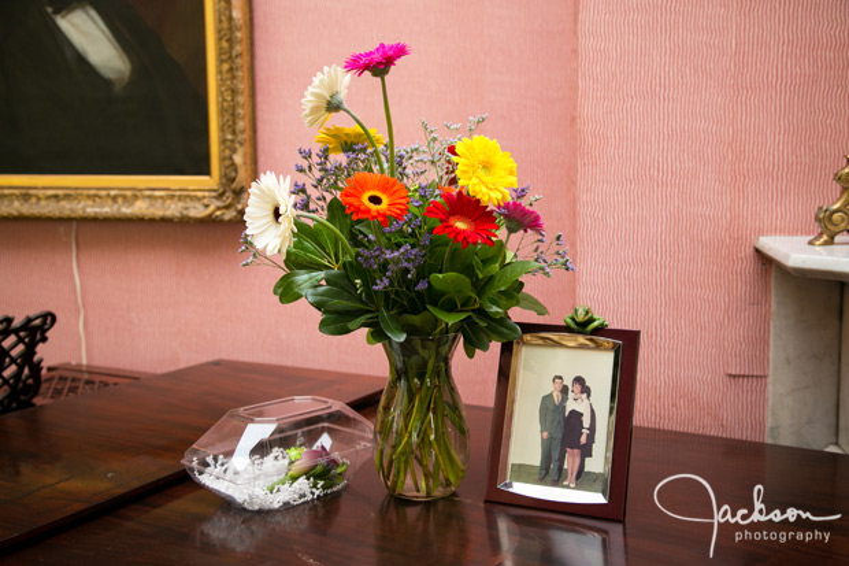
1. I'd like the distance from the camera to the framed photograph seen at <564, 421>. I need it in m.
The camera is 1.45 metres from the framed photograph seen at <564, 421>.
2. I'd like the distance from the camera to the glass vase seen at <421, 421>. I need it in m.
The camera is 1.44 metres from the glass vase seen at <421, 421>.
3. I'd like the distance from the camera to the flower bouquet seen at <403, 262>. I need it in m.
The camera is 1.36 metres from the flower bouquet seen at <403, 262>.
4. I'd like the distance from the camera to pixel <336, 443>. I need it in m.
The camera is 1.55 metres from pixel <336, 443>.
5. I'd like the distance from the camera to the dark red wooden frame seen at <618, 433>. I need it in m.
The camera is 1.43 metres from the dark red wooden frame seen at <618, 433>.
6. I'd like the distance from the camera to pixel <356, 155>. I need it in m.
The camera is 1.43 metres from pixel <356, 155>.
